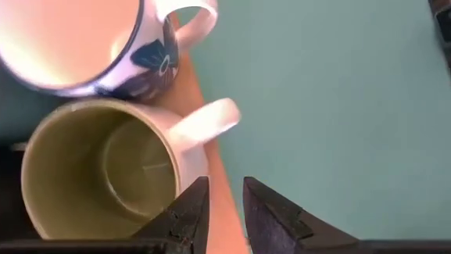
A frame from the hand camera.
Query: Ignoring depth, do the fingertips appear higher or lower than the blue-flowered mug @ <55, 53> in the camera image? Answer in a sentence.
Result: In the camera image, the fingertips appear lower than the blue-flowered mug @ <55, 53>.
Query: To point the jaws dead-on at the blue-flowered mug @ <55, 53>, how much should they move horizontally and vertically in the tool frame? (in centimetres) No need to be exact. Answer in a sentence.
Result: The alignment correction needed for the blue-flowered mug @ <55, 53> in the tool frame is 9cm to the left and 5cm up.
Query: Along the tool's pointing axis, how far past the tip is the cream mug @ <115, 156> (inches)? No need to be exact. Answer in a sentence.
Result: Counting only the direction the gripper points, the cream mug @ <115, 156> is ahead of the jaw tips by 3in.
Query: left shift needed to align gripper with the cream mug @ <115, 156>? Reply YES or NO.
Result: YES
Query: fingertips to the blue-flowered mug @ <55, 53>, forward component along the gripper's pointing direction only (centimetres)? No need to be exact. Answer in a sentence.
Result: The remaining forward travel before the fingers are even with the blue-flowered mug @ <55, 53> is 4cm.
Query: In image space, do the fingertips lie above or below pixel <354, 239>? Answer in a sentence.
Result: In the image, the fingertips are above pixel <354, 239>.
